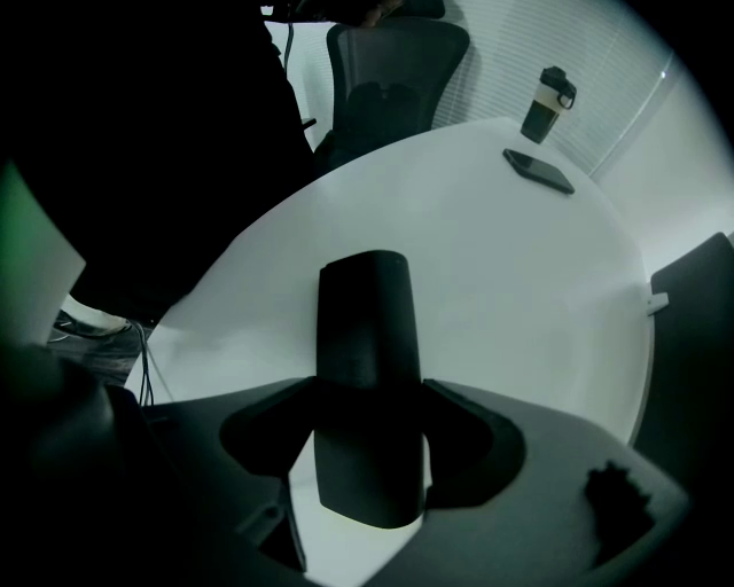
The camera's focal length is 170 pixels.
Range to the spot at (x=506, y=311)? Give it in mm.
117
Check if the spot at (x=465, y=368) is closer to camera than the spot at (x=439, y=163). Return a boolean.
True
At what distance from the camera does the spot at (x=443, y=352) appear? Give it in mm.
110
